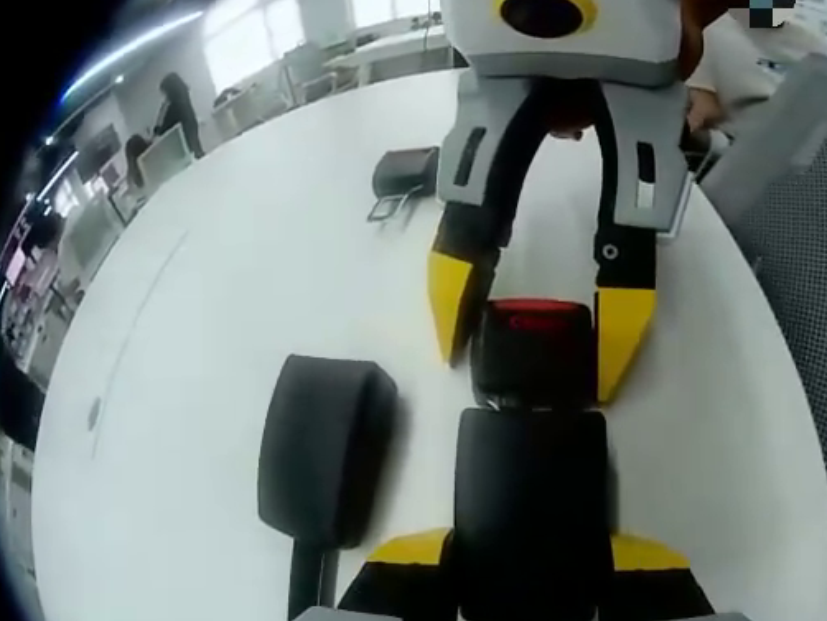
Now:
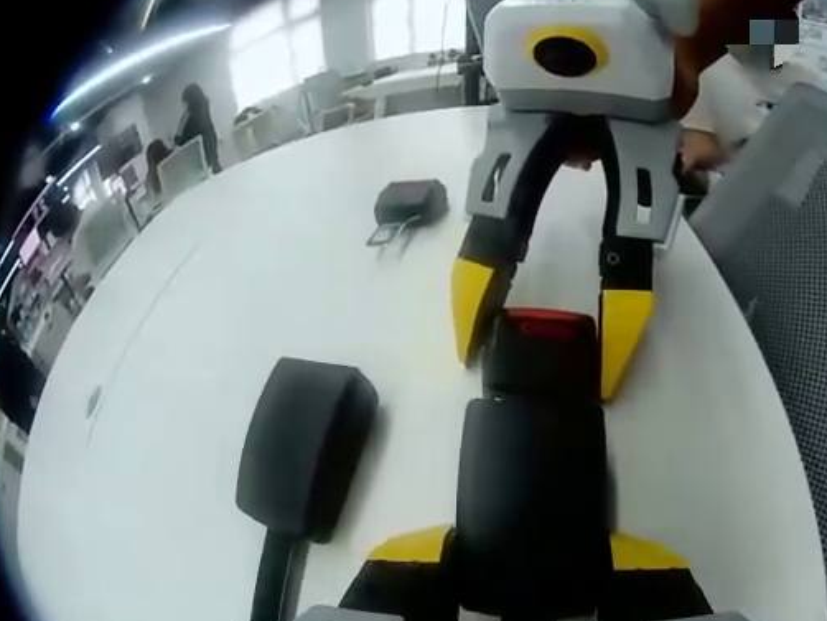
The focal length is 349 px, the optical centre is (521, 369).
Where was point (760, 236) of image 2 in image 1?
[773, 206]
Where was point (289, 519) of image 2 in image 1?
[315, 528]
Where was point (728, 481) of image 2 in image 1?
[749, 459]
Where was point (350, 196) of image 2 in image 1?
[342, 170]
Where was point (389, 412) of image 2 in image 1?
[410, 406]
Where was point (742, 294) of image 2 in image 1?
[755, 257]
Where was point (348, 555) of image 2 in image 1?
hidden
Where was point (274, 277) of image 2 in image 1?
[269, 263]
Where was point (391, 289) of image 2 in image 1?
[396, 267]
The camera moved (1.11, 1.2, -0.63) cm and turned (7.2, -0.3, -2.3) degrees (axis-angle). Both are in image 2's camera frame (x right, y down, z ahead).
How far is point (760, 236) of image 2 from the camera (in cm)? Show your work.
In image 1: (773, 206)
Lens distortion: too large to triangulate
Depth by eye ≈ 20.8 cm
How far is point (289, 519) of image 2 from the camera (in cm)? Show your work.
In image 1: (315, 528)
Lens distortion: too large to triangulate
Depth by eye ≈ 10.6 cm
